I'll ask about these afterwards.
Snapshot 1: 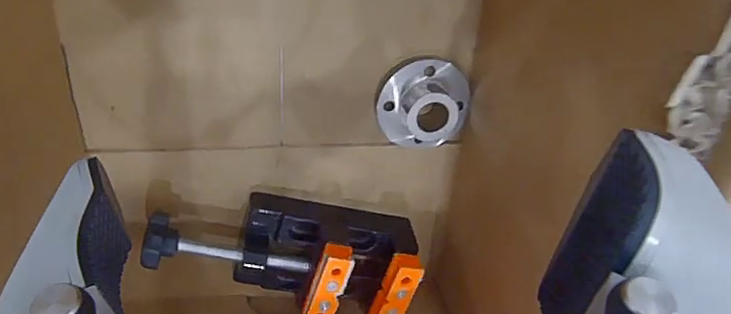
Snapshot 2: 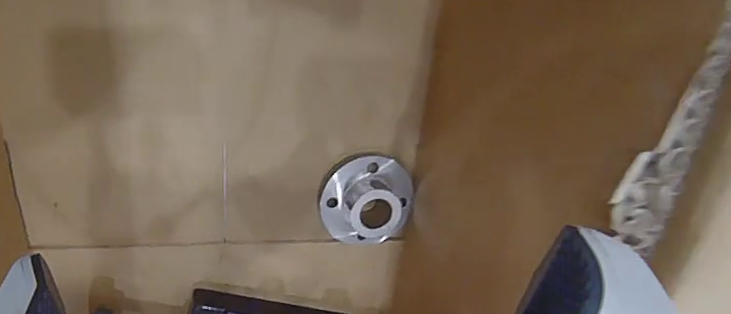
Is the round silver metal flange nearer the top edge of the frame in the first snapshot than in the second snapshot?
Yes.
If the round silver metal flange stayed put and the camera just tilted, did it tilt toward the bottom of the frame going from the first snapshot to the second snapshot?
No.
